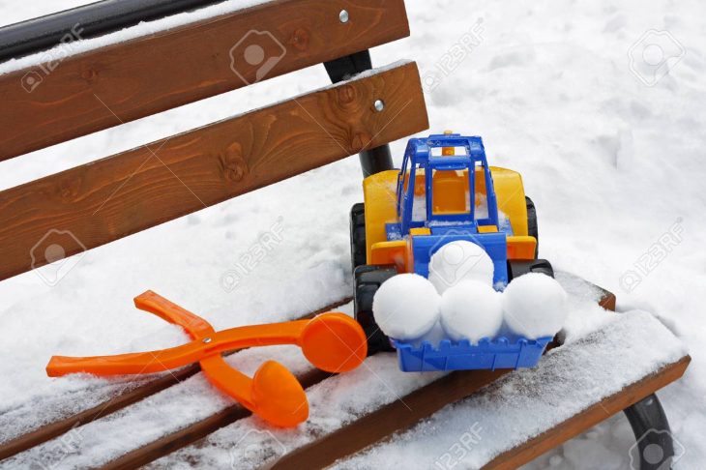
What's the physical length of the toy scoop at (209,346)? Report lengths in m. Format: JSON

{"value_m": 0.34}

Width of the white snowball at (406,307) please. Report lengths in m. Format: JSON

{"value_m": 0.07}

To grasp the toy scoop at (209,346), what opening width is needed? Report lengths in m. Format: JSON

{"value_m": 0.08}

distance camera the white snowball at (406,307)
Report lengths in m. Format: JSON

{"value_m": 1.12}

